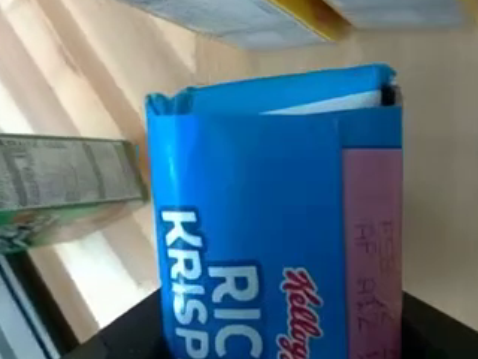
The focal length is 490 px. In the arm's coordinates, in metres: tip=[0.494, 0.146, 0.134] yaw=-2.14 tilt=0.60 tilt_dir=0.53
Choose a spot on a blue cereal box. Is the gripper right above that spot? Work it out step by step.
Blue cereal box: at (272, 271)
Spot straight below the gripper: (389, 245)
Gap right in the picture ≈ 0.016 m, after correcting for the viewing angle (in raw pixels, the point is left of the landing spot)
Gap up in the picture ≈ 0.015 m, after correcting for the viewing angle (in raw pixels, the point is below the landing spot)
Picture right, in the arm's axes = (cos(yaw), sin(yaw)) = (cos(-2.14), sin(-2.14)) = (-0.539, -0.842)
Picture up, in the arm's axes = (-sin(yaw), cos(yaw)) = (0.842, -0.539)
Move = gap right × picture right + gap up × picture up = 0.016 × (-0.539, -0.842) + 0.015 × (0.842, -0.539) = (0.004, -0.022) m
Goal = tip + move = (0.494, 0.146) + (0.004, -0.022) = (0.498, 0.124) m
Length of the move = √(0.004² + (-0.022)²) = 0.022 m
Lined up (within 0.02 m)? 0.022 ≥ 0.02, so no
